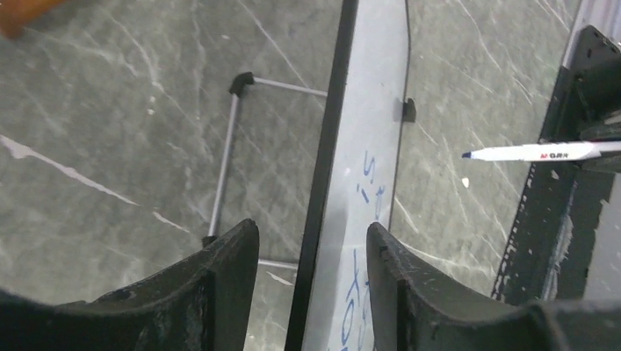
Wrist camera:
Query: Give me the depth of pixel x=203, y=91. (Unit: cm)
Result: 32.1 centimetres, roughly.
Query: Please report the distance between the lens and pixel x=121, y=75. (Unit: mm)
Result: 304 millimetres or so.
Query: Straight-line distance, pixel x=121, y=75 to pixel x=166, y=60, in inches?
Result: Estimated: 1.4 inches.
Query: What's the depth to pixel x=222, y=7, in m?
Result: That's 0.341 metres.
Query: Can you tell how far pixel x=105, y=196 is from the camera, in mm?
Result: Depth: 285 millimetres.
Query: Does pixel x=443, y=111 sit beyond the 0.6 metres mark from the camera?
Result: no
